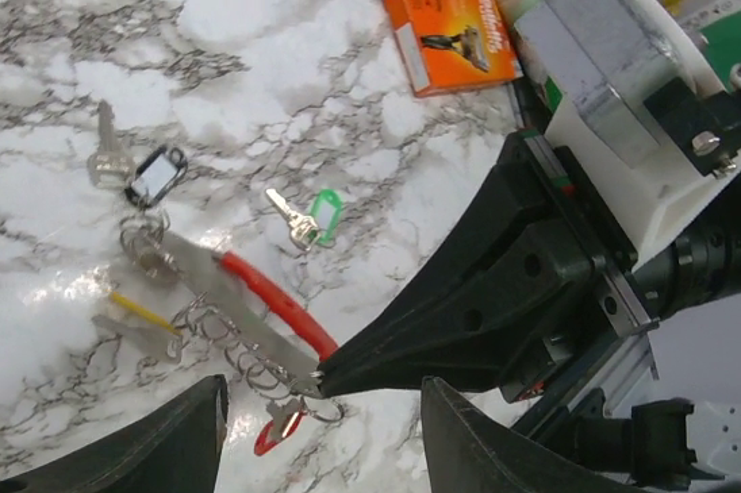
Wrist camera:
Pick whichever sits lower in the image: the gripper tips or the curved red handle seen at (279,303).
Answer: the gripper tips
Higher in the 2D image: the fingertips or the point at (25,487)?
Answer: the fingertips
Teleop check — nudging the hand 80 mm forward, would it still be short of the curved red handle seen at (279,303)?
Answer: yes
